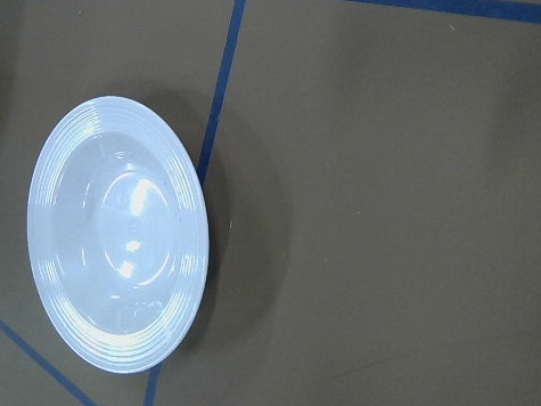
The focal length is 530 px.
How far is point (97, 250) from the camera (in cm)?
46.4
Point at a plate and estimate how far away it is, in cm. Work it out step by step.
Pixel: (120, 236)
Opposite edges: (117, 97), (117, 372)
Apparent size = 372 - 97 = 275 px
True size ≈ 21.7 cm
Distance from the camera = focal length * true size / apparent size = 530 * 21.7 / 275 = 41.8 cm
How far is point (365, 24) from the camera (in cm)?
33.3
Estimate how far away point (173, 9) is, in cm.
43.2
